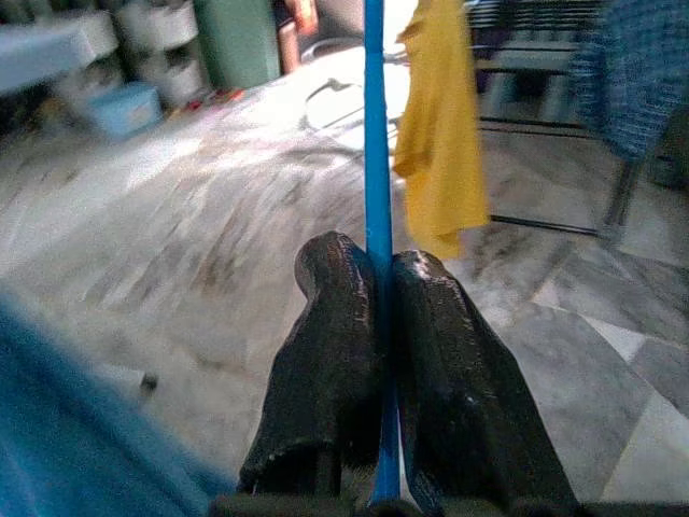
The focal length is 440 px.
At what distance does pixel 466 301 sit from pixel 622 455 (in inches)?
36.40

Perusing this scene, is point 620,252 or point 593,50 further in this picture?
point 620,252

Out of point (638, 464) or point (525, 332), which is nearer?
point (638, 464)

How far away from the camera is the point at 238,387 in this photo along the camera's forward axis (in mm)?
938

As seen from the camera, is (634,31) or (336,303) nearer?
(336,303)

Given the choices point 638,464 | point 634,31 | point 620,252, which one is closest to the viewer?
point 634,31

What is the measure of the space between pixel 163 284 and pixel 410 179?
74.4 centimetres

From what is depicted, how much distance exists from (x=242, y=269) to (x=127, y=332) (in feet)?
1.08

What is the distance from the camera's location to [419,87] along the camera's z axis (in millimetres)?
769

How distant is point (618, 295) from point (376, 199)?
1.17m

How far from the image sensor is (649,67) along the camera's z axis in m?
0.60

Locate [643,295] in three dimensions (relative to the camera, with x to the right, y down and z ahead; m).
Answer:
(0.725, 0.094, 1.046)

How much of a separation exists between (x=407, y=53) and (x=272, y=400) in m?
0.82

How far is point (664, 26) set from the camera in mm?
589

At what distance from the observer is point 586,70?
25.40 inches

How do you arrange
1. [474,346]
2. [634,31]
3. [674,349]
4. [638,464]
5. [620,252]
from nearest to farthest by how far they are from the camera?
[474,346], [634,31], [638,464], [674,349], [620,252]

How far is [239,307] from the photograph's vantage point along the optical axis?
3.666ft

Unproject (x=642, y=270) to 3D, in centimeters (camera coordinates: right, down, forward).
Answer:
(76.5, 3.6, 110.7)

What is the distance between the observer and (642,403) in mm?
848

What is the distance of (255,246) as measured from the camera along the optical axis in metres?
1.31

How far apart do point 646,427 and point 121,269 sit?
133.1 centimetres

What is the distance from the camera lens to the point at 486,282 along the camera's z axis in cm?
111.8

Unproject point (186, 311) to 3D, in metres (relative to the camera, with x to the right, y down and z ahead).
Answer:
(-0.402, 0.142, 1.120)
